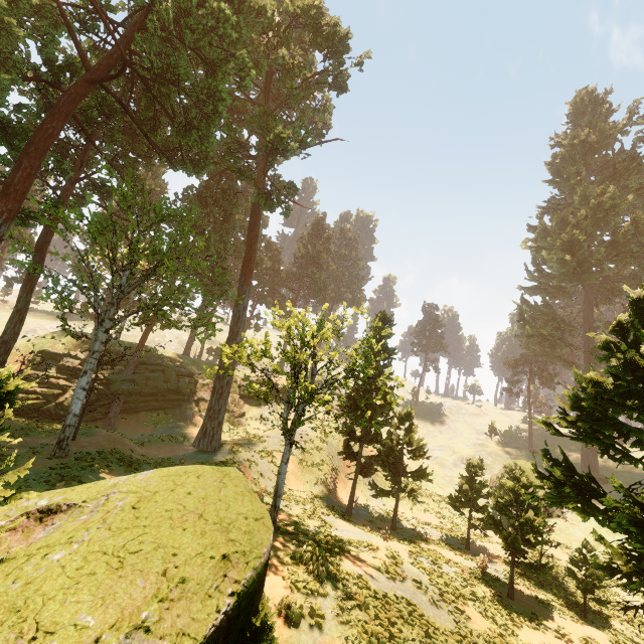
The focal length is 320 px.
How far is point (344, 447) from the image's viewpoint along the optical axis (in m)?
24.6

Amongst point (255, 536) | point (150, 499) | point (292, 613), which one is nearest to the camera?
point (255, 536)

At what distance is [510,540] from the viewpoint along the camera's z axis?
16062mm

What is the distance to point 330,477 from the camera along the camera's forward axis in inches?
1107

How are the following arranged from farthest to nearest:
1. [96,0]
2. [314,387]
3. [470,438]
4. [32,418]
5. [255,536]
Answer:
[470,438] > [32,418] > [96,0] > [314,387] > [255,536]

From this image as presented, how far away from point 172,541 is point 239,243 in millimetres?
46602

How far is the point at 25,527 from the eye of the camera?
20.5 ft

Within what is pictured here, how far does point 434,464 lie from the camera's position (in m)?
41.8

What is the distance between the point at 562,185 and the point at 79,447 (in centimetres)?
7177

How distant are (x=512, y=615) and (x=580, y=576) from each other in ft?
42.8

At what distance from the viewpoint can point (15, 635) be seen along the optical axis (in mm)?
3559

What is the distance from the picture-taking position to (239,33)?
68.4 ft

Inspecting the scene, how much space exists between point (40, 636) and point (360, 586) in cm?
1136

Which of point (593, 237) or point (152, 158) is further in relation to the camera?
point (593, 237)

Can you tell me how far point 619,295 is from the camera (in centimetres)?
5231

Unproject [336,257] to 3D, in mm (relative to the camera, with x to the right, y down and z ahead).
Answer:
(3073, -13668, 67812)

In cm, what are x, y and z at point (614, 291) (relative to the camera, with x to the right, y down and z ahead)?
(4845, -509, 5338)

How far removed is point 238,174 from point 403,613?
26.3 m

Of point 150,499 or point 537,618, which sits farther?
point 537,618

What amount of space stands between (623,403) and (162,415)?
117 feet

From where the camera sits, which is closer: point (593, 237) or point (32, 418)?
point (32, 418)

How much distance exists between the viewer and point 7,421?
22.5m

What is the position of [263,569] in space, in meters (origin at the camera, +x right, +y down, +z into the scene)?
(-0.96, 4.04, 5.26)
